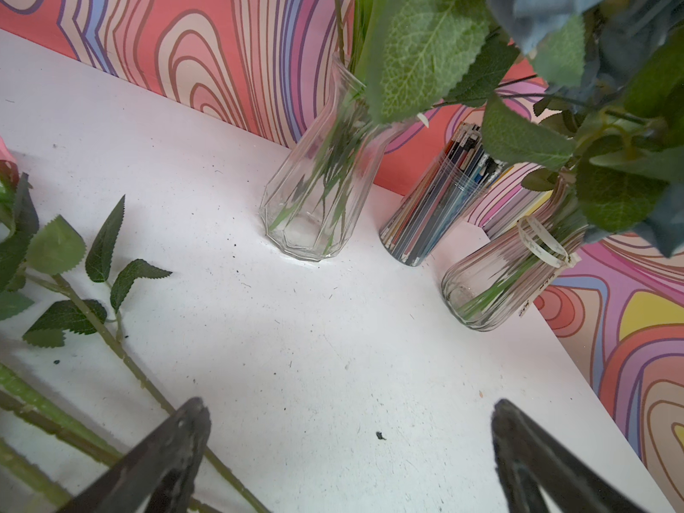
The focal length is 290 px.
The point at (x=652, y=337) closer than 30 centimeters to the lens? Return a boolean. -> False
